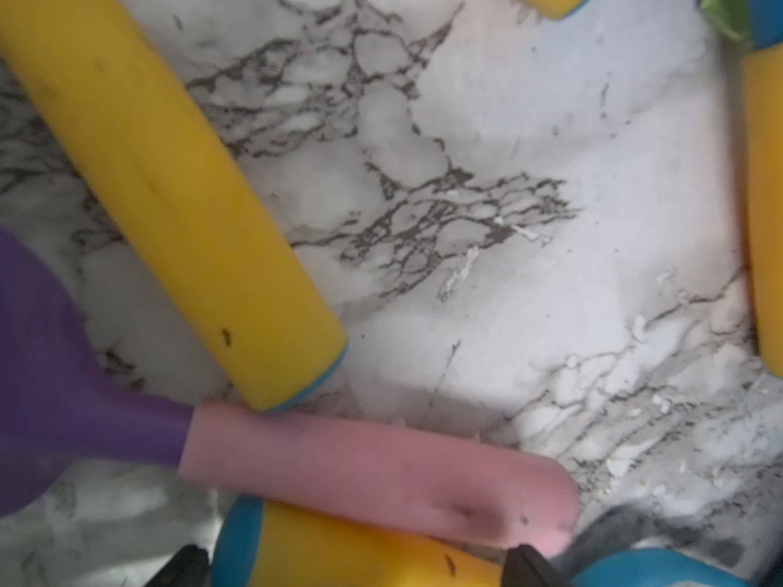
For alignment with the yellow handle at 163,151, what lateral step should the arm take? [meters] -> left: 0.029 meters
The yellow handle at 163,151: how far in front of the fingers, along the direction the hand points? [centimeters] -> 0.5 centimeters
